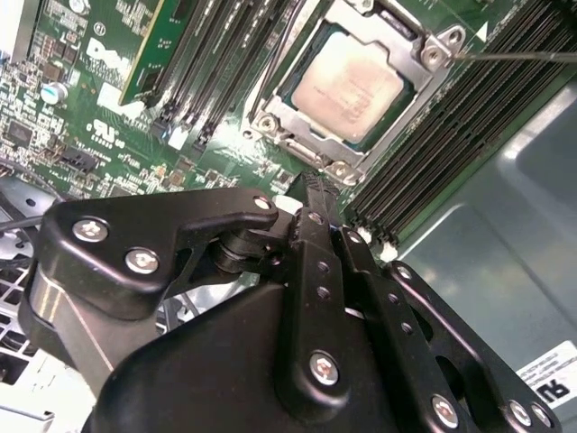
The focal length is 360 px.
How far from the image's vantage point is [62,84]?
0.574 feet

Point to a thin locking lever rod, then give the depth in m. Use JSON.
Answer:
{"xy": [518, 56], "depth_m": 0.164}

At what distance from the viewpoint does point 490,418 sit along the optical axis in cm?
7.8

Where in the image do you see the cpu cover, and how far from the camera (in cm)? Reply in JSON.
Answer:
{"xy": [432, 56], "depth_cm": 16.5}

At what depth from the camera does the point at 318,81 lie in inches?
6.58

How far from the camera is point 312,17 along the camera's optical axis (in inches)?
6.21

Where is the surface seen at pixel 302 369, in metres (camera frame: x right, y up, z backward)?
(0.003, -0.026, -0.060)

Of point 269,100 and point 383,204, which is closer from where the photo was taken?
point 269,100

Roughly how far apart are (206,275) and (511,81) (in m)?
0.172

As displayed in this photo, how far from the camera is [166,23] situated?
0.459 ft

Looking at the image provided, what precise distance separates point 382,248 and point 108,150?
16.5 cm

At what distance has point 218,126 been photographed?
0.612 feet

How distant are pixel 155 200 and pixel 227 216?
2.0cm

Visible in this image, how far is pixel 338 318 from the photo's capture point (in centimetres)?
7.7

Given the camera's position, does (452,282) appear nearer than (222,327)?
No

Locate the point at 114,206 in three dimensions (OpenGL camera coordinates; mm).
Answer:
(-38, 2, -78)

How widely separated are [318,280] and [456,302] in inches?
4.69

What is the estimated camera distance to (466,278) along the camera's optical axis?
0.177 metres

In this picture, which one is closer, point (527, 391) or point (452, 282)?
point (527, 391)
